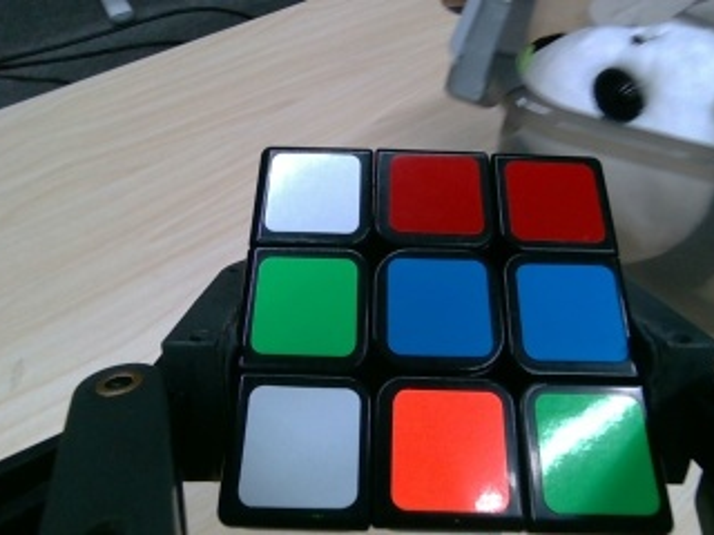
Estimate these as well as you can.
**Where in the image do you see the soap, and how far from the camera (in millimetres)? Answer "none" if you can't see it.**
none

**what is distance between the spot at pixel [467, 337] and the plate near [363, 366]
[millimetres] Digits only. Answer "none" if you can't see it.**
none

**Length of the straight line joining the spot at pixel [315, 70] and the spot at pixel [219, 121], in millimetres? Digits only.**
91

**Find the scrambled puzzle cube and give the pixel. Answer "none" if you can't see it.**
[440, 335]

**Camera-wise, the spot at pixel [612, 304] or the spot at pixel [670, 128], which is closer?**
spot at pixel [612, 304]

